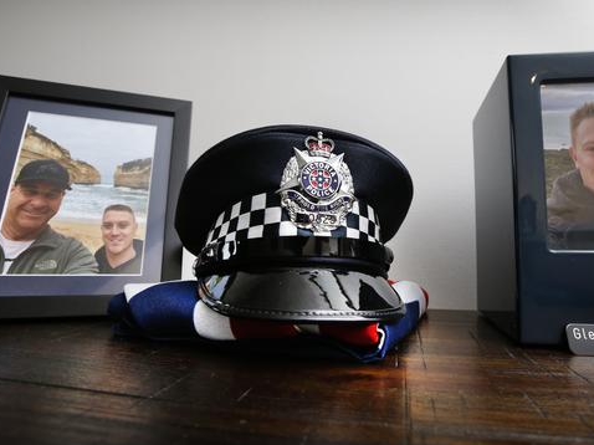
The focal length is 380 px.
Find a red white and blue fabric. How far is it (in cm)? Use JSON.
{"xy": [213, 326], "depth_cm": 33.8}
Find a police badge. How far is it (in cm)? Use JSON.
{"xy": [317, 187], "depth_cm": 36.3}
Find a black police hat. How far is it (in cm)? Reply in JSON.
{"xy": [295, 225], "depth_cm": 36.6}
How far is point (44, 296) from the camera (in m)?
0.445
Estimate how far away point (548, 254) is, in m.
0.360
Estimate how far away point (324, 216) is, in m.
0.367
